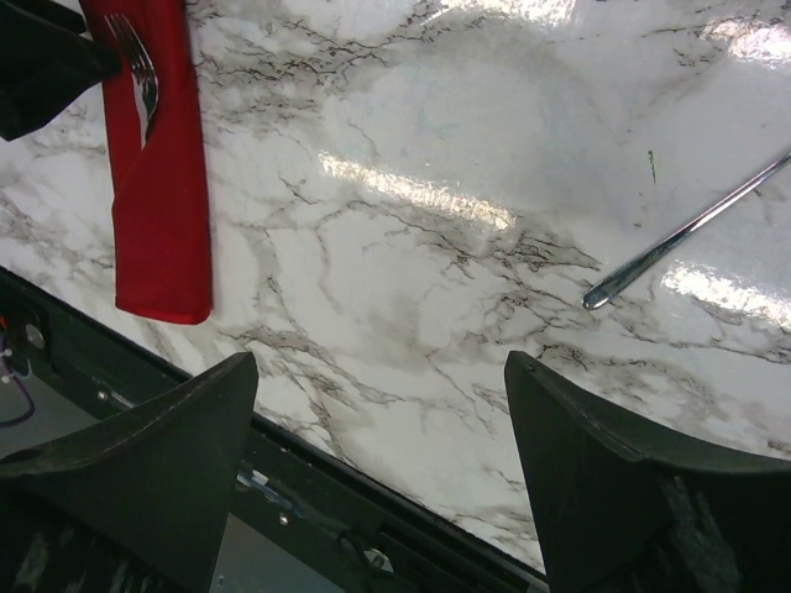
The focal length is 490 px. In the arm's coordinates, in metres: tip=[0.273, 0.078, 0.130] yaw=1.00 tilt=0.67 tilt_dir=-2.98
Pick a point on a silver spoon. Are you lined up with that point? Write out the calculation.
Silver spoon: pixel (611, 287)
Going straight down, the gripper lands at: (496, 259)
Gap right in the image: about 0.055 m
Gap up in the image: about -0.006 m
Image right, in the arm's axes = (cos(yaw), sin(yaw)) = (cos(1.00), sin(1.00)) = (0.540, 0.841)
Image up, in the arm's axes = (-sin(yaw), cos(yaw)) = (-0.841, 0.540)
Move = gap right * image right + gap up * image up = 0.055 * (0.540, 0.841) + (-0.006) * (-0.841, 0.540) = (0.035, 0.043) m
Target = tip + move = (0.273, 0.078) + (0.035, 0.043) = (0.308, 0.121) m
Length of the move = sqrt(0.035^2 + 0.043^2) = 0.055 m
Lined up (within 0.02 m)? 0.055 >= 0.02, so no
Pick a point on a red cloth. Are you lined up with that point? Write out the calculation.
Red cloth: pixel (161, 206)
Going straight down, the gripper lands at: (496, 259)
Gap right in the image: about -0.221 m
Gap up in the image: about 0.013 m
Image right, in the arm's axes = (cos(yaw), sin(yaw)) = (cos(1.00), sin(1.00)) = (0.540, 0.841)
Image up, in the arm's axes = (-sin(yaw), cos(yaw)) = (-0.841, 0.540)
Move = gap right * image right + gap up * image up = -0.221 * (0.540, 0.841) + 0.013 * (-0.841, 0.540) = (-0.130, -0.179) m
Target = tip + move = (0.273, 0.078) + (-0.130, -0.179) = (0.143, -0.101) m
Length of the move = sqrt((-0.130)^2 + (-0.179)^2) = 0.221 m
Lined up (within 0.02 m)? 0.221 >= 0.02, so no
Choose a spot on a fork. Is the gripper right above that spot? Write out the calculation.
Fork: pixel (143, 77)
Going straight down, the gripper lands at: (496, 259)
Gap right in the image: about -0.220 m
Gap up in the image: about 0.091 m
Image right, in the arm's axes = (cos(yaw), sin(yaw)) = (cos(1.00), sin(1.00)) = (0.540, 0.841)
Image up, in the arm's axes = (-sin(yaw), cos(yaw)) = (-0.841, 0.540)
Move = gap right * image right + gap up * image up = -0.220 * (0.540, 0.841) + 0.091 * (-0.841, 0.540) = (-0.195, -0.136) m
Target = tip + move = (0.273, 0.078) + (-0.195, -0.136) = (0.078, -0.058) m
Length of the move = sqrt((-0.195)^2 + (-0.136)^2) = 0.238 m
Lined up (within 0.02 m)? 0.238 >= 0.02, so no
